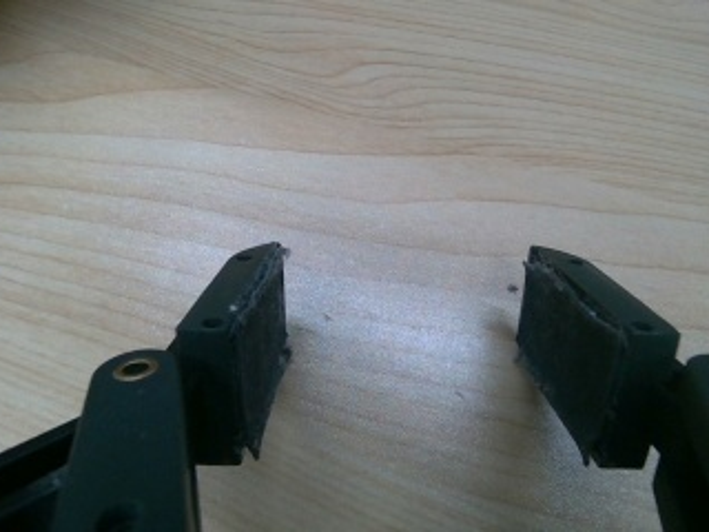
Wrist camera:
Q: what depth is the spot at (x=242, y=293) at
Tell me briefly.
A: Looks like 7.4 centimeters.
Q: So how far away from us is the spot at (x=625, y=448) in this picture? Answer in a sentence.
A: Its depth is about 6.8 centimeters.
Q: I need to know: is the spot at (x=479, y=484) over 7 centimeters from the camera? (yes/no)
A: yes
